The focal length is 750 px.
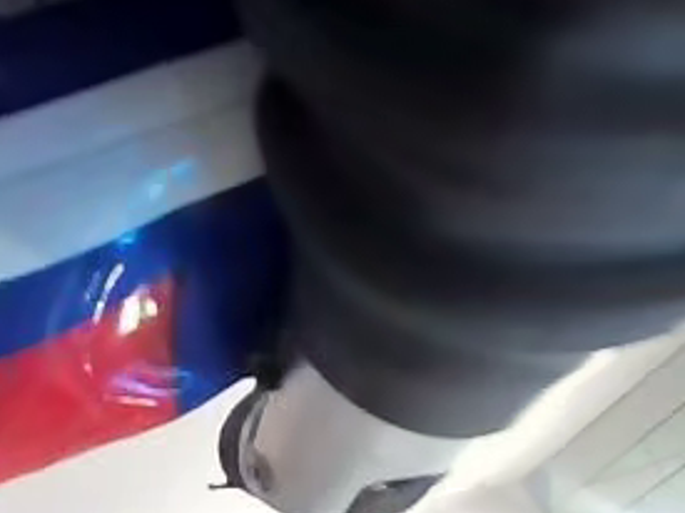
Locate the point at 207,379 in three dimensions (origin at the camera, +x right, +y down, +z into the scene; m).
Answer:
(-0.016, 0.014, 0.086)

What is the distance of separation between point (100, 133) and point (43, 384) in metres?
0.026

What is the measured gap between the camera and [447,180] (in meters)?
0.062

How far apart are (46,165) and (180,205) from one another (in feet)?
0.047

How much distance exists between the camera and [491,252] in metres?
0.066

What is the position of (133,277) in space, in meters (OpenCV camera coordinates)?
(-0.022, 0.002, 0.076)

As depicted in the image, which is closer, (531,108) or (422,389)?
(531,108)

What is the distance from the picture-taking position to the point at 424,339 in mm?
75

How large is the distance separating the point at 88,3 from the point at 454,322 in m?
0.045

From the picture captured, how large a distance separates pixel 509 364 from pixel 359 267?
19mm

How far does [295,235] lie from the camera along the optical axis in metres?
0.076

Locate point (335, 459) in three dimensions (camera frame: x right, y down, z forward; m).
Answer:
(-0.001, 0.027, 0.099)

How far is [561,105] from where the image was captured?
5.7 cm

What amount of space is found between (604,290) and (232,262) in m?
0.036

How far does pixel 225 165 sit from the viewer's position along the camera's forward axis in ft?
0.255

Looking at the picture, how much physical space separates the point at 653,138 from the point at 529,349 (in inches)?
0.91

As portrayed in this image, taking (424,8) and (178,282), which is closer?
(424,8)

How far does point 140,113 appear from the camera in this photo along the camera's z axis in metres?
0.072

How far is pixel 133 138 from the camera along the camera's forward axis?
0.236 feet

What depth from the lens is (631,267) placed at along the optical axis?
6.9cm

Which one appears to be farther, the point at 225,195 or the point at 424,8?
the point at 225,195
